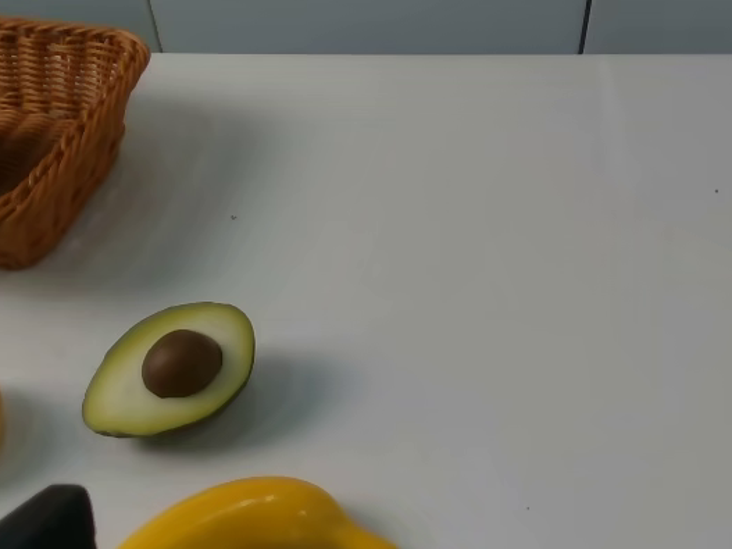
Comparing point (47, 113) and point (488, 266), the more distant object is point (47, 113).
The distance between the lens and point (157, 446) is 42.8 cm.
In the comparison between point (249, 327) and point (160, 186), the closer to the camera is point (249, 327).
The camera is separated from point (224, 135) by 59.3 cm.
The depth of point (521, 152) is 56.8 cm.
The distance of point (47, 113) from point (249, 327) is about 26.1 cm.
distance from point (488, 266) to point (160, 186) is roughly 22.4 cm
